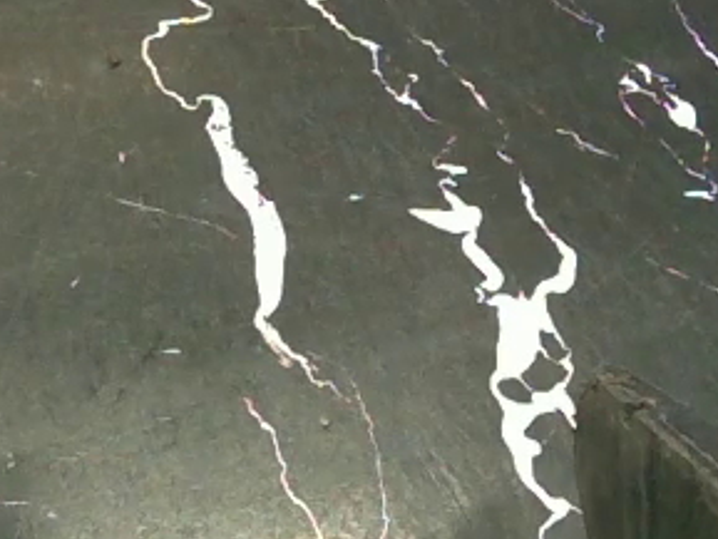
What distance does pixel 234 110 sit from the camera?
21.2 cm

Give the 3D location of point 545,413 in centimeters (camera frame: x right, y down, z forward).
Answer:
(3.3, 2.6, 19.5)

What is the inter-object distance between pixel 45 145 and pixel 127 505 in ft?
0.23

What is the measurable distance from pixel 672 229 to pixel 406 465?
0.240ft

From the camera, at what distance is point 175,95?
212 mm

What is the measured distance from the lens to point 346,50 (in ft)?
0.73

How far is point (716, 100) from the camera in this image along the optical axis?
23.0 cm

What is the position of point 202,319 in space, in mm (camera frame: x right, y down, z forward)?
(-28, 9, 193)

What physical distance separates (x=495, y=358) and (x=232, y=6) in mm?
91

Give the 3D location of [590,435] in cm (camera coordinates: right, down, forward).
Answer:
(3.0, 2.2, 14.2)

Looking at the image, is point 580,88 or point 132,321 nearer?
point 132,321

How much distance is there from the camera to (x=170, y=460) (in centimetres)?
18.2

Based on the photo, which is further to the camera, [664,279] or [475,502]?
[664,279]

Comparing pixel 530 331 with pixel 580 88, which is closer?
pixel 530 331

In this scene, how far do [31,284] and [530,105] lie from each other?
105mm

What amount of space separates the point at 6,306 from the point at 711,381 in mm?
130

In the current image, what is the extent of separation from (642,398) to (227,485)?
0.260 feet

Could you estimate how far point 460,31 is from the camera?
228 mm

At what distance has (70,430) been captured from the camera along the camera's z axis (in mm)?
181

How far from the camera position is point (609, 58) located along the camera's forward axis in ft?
0.76

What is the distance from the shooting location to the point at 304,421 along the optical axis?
0.617 feet
